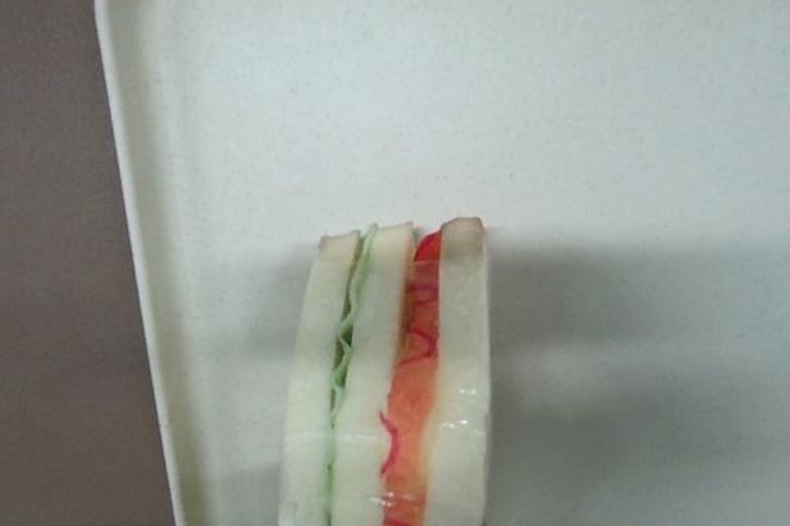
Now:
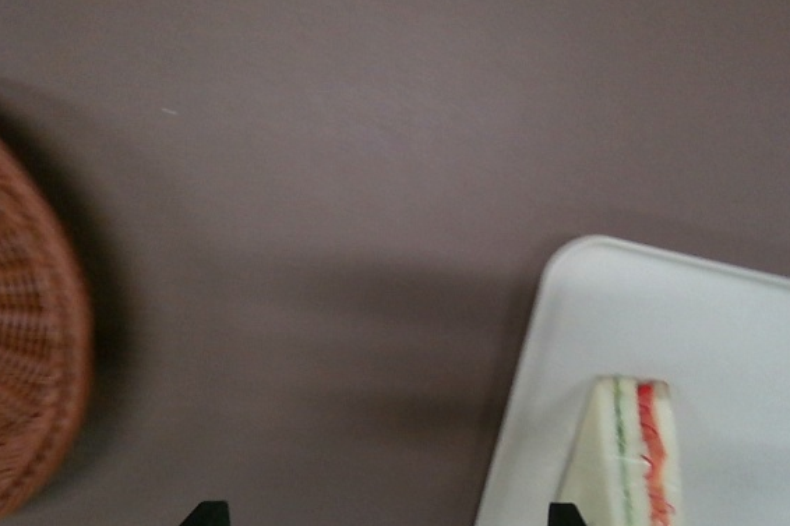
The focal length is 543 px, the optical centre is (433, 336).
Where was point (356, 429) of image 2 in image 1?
out of view
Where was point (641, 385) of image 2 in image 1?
[421, 239]
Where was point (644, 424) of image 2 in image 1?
[417, 317]
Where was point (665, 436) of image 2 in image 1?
[467, 331]
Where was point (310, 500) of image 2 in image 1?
out of view
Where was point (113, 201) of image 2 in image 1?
out of view
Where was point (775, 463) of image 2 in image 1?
[784, 351]
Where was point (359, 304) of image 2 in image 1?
out of view
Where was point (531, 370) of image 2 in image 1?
[183, 263]
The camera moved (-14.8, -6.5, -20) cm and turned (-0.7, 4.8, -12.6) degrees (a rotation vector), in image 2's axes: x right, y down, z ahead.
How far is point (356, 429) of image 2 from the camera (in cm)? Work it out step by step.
In image 1: out of view, so can't triangulate
Depth ≈ 37.3 cm
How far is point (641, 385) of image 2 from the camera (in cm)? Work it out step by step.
In image 1: (421, 239)
Lens distortion: small
With the camera's turn undone = (421, 239) rotated by (0.7, -4.8, 12.6) degrees = (398, 227)
Parallax in x = 398 − 641 = -243 px
Pixels from centre = 398 − 433 = -35 px
Depth = (focal length × move right − pixels from centre × move ahead) ÷ parallax = (543 × (-14.8) − (-35) × (-20)) ÷ (-243) = (-8036.4 − 700) ÷ (-243) = -8736.4 ÷ (-243) = 36.0 cm
